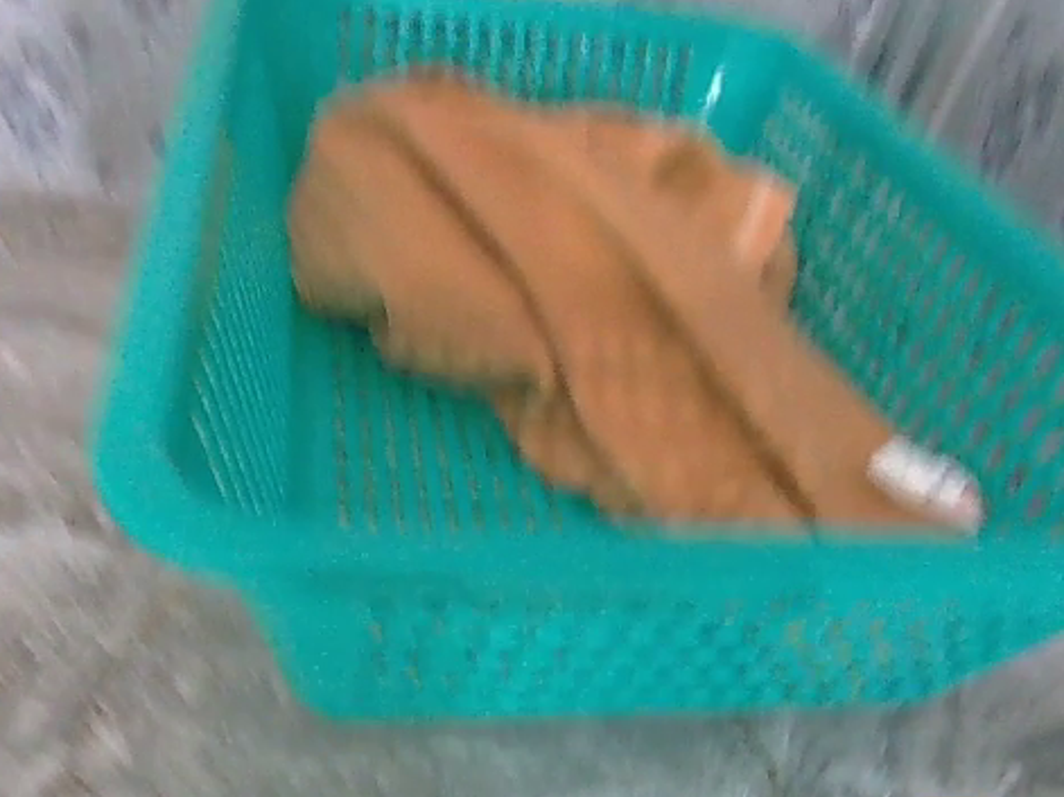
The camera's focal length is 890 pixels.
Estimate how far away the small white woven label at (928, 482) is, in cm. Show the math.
Physical span ≈ 3.4 cm
Endpoints: (873, 456), (983, 508)
Span in pixels = √((983 − 873)² + (508 − 456)²) = 122 px
Distance = focal length × physical span ÷ span in pixels = 890 × 3.4 ÷ 122 = 24.8 cm
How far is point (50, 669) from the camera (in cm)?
23.6
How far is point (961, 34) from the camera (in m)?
0.42
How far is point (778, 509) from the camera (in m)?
0.26
